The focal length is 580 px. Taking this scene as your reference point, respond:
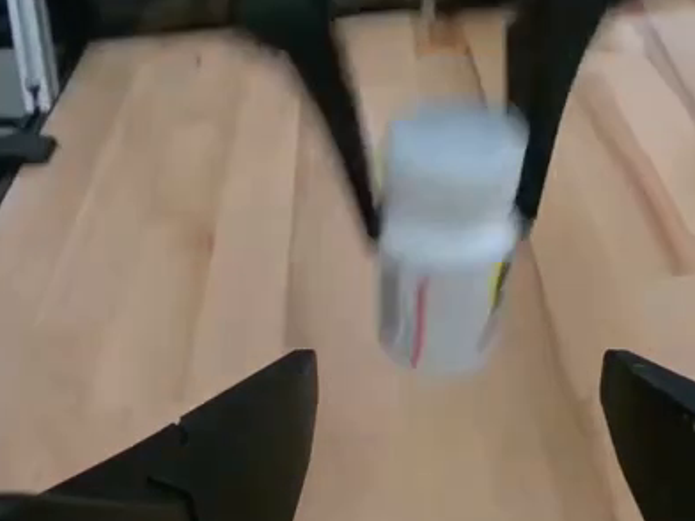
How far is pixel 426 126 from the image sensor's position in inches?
7.00

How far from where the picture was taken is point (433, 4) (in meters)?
0.509

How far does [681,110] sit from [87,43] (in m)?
0.501

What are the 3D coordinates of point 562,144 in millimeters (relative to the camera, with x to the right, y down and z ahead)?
(145, -78, 374)

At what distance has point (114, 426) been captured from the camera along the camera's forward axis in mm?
279

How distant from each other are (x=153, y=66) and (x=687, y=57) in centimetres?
43.5

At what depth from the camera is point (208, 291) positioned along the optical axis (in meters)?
0.328

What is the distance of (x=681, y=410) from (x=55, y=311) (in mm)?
331

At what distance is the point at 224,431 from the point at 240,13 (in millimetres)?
120

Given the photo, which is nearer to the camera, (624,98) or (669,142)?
(669,142)

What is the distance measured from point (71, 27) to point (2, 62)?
0.069 meters

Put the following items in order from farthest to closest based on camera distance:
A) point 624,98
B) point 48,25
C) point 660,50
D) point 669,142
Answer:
point 48,25
point 660,50
point 624,98
point 669,142

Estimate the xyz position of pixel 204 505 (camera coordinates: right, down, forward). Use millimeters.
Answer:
(-15, 26, 62)

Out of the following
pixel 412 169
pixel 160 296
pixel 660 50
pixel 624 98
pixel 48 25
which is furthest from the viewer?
pixel 48 25

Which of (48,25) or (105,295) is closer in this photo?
(105,295)

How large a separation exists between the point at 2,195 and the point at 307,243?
21.9 cm

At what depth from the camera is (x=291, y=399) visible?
0.088m

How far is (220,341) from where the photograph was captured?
30.4 cm

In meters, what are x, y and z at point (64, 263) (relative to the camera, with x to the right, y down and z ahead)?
(-0.165, 0.002, 0.359)

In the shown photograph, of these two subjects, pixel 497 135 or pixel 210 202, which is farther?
pixel 210 202

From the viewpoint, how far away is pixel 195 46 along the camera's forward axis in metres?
0.519

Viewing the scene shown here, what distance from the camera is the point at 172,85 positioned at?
0.481 metres

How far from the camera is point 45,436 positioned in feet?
0.923
